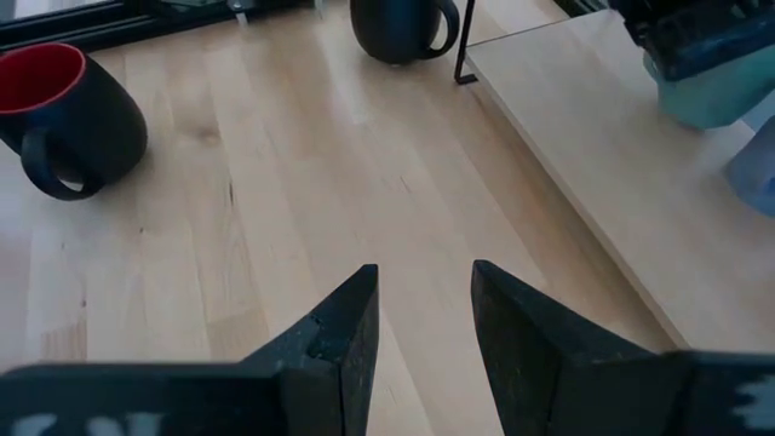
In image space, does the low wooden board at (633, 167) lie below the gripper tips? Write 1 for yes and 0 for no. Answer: 0
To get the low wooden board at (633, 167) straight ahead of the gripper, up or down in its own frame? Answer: down
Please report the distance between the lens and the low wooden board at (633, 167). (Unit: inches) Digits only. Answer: 13.8
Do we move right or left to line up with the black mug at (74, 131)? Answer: left
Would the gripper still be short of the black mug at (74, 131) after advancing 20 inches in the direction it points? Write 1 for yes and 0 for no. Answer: 0
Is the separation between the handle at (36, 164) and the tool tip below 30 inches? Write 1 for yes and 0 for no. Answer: 1
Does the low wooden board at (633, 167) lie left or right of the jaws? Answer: right
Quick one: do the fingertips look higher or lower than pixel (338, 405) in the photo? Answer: higher
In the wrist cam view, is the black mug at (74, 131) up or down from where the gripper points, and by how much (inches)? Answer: up 0.4
